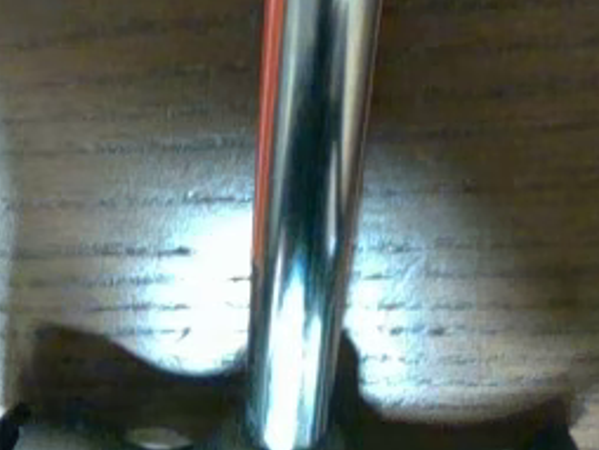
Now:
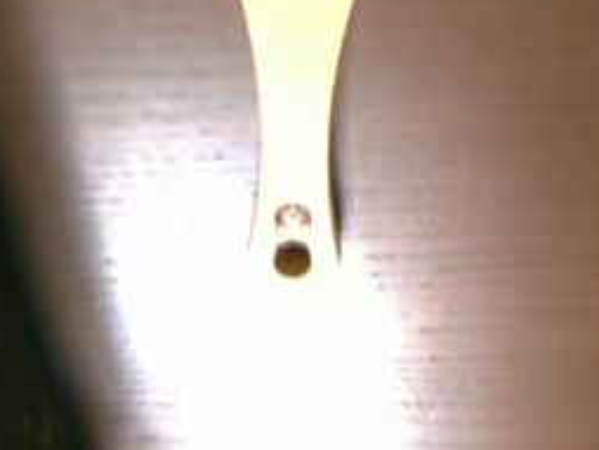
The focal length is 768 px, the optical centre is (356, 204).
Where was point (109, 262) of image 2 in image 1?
out of view
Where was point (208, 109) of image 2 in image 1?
out of view
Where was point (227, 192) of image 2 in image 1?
out of view
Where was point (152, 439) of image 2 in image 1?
out of view
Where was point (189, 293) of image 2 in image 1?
out of view
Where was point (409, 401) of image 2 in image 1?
out of view
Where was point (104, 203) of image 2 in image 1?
out of view
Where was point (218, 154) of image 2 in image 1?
out of view
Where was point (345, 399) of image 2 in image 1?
out of view
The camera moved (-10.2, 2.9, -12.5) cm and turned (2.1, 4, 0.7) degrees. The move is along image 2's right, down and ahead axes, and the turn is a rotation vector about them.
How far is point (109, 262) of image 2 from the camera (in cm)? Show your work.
Same point in image 1: out of view, so can't triangulate
Estimated depth ≈ 22.2 cm
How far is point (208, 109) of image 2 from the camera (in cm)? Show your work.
Same point in image 1: out of view, so can't triangulate
Estimated depth ≈ 20.4 cm
